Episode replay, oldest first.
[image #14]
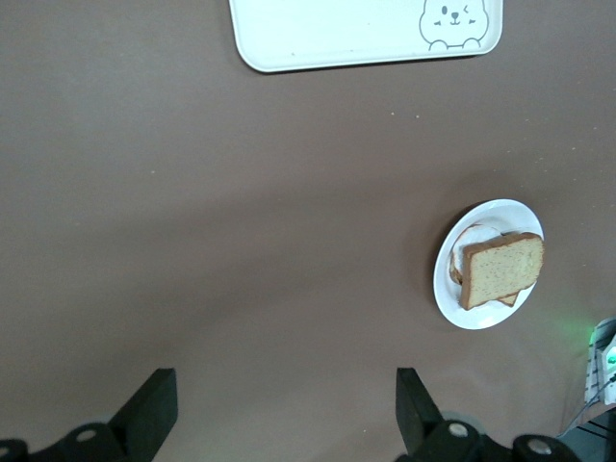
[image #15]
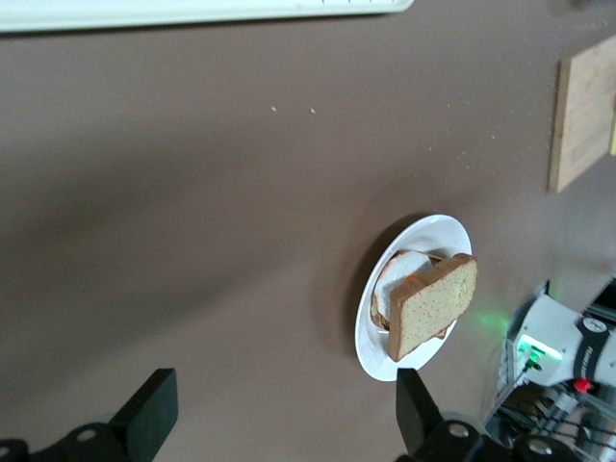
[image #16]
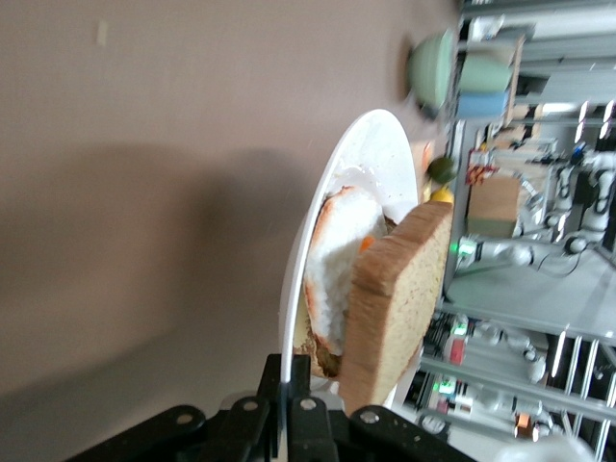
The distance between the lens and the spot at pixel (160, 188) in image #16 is 20 cm.
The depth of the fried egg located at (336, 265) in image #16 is 18 cm.
